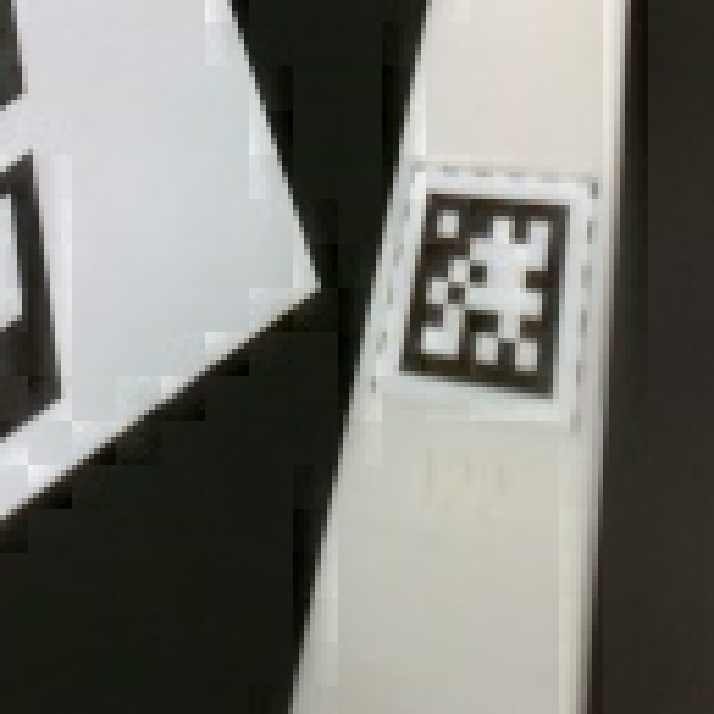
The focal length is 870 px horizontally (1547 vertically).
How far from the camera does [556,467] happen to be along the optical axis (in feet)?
0.356

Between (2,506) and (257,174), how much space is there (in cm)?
6.3

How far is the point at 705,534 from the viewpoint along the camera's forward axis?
134 millimetres

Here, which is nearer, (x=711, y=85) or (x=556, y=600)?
(x=556, y=600)

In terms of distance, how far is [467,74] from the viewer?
0.472ft

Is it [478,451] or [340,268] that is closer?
[478,451]

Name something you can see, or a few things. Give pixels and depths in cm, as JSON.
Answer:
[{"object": "white square plastic leg", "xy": [478, 434], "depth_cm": 11.2}]

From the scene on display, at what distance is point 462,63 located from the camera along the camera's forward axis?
0.145m

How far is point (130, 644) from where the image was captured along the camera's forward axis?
0.461 feet

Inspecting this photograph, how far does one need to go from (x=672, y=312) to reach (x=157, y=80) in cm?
11.5

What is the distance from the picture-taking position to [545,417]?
112 millimetres

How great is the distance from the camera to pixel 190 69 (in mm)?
200

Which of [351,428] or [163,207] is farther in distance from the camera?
[163,207]

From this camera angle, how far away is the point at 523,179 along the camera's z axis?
0.430 feet

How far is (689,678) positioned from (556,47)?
58 millimetres

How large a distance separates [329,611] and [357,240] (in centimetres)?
7.1

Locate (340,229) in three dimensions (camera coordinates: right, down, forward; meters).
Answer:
(-0.003, -0.014, 0.172)

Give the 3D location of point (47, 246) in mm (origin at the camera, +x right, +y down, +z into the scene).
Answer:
(-66, -13, 182)
